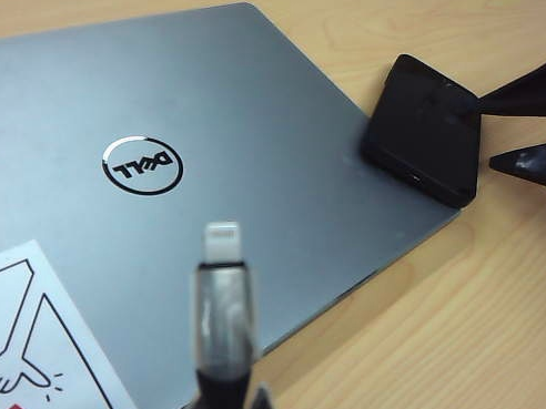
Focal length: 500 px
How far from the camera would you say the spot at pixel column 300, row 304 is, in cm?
The spot at pixel column 300, row 304 has a depth from the camera of 24.0 centimeters.
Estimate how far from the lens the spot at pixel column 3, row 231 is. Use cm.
Measured from the camera, the spot at pixel column 3, row 231 is 21.8 centimeters away.
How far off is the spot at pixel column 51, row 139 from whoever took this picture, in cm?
The estimated depth of the spot at pixel column 51, row 139 from the camera is 25.5 centimeters.
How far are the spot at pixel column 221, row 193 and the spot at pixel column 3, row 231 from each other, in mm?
Straight-line distance, the spot at pixel column 221, row 193 to the spot at pixel column 3, row 231: 102 millimeters.
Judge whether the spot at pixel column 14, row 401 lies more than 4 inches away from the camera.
Yes
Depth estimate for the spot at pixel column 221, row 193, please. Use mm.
The camera sees the spot at pixel column 221, row 193 at a depth of 267 millimeters.
